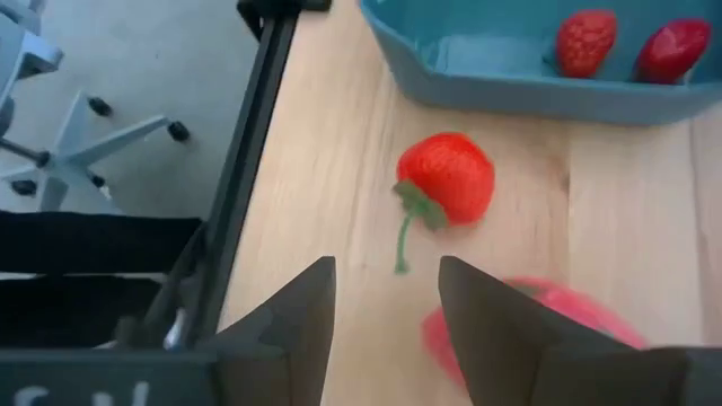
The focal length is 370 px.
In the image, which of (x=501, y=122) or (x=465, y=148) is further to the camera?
(x=501, y=122)

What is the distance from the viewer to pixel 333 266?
0.098 m

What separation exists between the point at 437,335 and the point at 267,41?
18.8 cm

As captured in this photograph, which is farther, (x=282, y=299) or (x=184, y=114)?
(x=184, y=114)

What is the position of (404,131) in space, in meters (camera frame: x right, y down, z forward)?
(0.023, -0.037, 0.183)

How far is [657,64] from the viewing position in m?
0.149

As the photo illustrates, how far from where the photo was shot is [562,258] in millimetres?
151

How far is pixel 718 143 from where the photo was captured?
152 mm

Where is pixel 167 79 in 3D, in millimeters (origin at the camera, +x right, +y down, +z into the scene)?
(-715, -475, 1360)

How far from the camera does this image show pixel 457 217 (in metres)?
0.147

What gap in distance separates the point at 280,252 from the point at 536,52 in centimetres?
16.0

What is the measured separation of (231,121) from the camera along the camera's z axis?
1.242 meters

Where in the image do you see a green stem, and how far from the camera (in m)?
(403, 245), 0.166 m

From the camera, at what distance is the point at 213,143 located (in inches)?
48.40

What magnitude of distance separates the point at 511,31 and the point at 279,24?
133 millimetres

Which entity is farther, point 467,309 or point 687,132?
point 687,132

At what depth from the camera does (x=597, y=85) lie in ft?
0.439

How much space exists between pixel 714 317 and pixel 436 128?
0.131 m
